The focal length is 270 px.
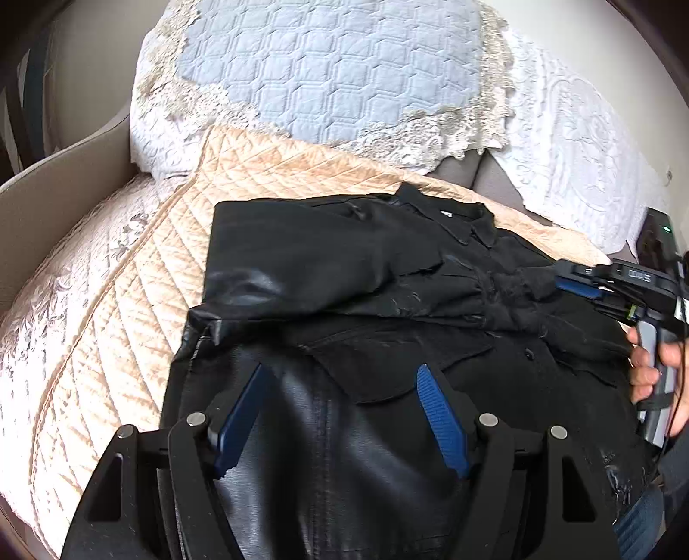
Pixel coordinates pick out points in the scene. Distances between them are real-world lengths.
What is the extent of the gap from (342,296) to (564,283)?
246 mm

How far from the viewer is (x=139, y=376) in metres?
0.137

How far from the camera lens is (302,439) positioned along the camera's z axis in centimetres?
12.8

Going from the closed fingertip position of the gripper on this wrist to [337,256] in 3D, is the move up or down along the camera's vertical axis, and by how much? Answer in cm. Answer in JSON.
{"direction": "up", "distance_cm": 6.9}

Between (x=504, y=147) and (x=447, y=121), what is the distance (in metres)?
0.160

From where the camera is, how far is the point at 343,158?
0.377m

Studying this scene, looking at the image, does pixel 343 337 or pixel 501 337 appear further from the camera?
pixel 501 337

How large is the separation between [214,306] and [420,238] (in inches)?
9.98

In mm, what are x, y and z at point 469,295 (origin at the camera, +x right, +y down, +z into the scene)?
(125, 0, 235)

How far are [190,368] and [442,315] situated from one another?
201mm

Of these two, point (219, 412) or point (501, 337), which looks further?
point (501, 337)

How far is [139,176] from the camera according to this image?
38.3 centimetres

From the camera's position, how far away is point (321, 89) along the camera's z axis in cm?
32.9

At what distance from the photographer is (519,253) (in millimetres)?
382

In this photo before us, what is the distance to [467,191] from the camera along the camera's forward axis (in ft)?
1.430

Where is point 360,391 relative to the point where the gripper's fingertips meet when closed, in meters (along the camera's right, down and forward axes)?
(0.012, 0.023, 0.022)

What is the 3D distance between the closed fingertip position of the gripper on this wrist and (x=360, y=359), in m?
0.045

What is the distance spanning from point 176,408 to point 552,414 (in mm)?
298

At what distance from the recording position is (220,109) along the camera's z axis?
331mm

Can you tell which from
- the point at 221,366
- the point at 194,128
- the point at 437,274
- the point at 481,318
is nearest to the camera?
the point at 221,366

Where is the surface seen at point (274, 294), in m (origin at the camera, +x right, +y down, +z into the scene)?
(-0.048, -0.001, 0.187)

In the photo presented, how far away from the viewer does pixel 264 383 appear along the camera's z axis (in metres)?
0.105

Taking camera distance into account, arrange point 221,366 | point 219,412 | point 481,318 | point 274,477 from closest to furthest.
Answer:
point 219,412, point 274,477, point 221,366, point 481,318

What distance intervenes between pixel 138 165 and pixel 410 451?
0.607 m

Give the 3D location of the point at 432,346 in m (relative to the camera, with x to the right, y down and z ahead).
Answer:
(0.073, 0.041, 0.200)

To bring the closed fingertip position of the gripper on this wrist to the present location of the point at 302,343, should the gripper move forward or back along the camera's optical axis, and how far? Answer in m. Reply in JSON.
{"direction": "forward", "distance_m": 0.039}
